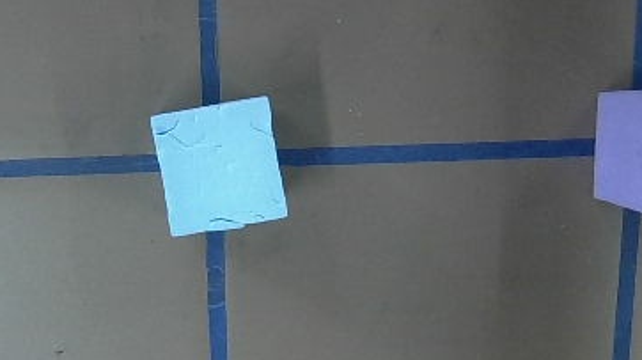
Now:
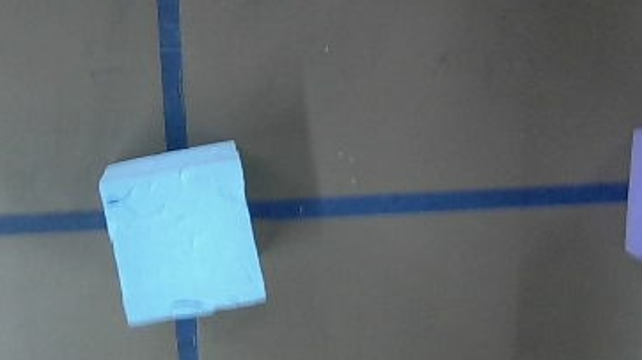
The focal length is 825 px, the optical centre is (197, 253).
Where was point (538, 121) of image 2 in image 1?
[517, 84]
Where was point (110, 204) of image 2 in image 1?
[159, 135]
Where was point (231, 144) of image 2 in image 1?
[257, 97]
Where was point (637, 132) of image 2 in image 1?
[601, 95]
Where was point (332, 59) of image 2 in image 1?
[343, 28]
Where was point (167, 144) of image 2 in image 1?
[202, 100]
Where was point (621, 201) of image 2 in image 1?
[589, 155]
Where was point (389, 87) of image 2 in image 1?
[391, 53]
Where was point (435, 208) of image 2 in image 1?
[430, 158]
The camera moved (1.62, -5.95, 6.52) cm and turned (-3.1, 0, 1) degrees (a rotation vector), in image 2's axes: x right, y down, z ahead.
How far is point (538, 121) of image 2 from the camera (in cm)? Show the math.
Match in image 1: (517, 84)
Lens distortion: small
Without the rotation = (517, 84) rotated by (3.1, 0, -1) degrees = (518, 31)
Shift in y = 31 - 121 = -90 px
Pixels from centre = 31 - 253 = -222 px
Depth = (focal length · move down - pixels from centre · move ahead) / shift = (825 · (-5.95) - (-222) · 6.52) / (-90) = (-4908.75 - (-1447.44)) / (-90) = -3461.31 / (-90) = 38.5 cm
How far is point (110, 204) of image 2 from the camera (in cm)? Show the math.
Match in image 1: (159, 135)
Lens distortion: small
Without the rotation = (159, 135) rotated by (3.1, 0, -1) degrees = (156, 90)
Shift in y = 90 - 204 = -114 px
Pixels from centre = 90 - 253 = -163 px
Depth = (focal length · move down - pixels from centre · move ahead) / shift = (825 · (-5.95) - (-163) · 6.52) / (-114) = (-4908.75 - (-1062.76)) / (-114) = -3845.99 / (-114) = 33.7 cm
